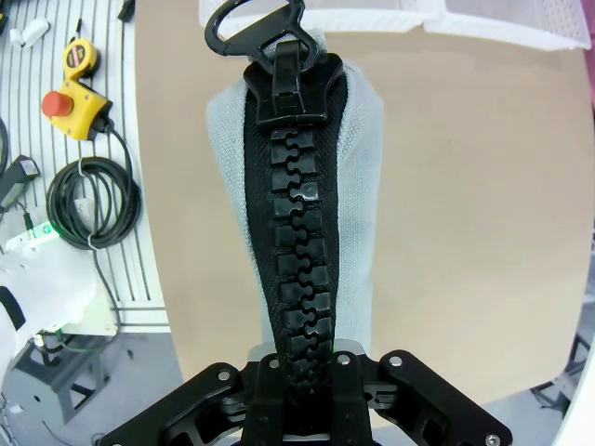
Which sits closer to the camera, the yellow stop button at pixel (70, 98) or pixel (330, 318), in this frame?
Pixel (330, 318).
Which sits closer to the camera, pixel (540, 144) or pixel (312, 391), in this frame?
Pixel (312, 391).
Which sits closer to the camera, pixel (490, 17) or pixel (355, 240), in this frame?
Pixel (355, 240).
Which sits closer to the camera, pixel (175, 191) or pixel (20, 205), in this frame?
Pixel (175, 191).
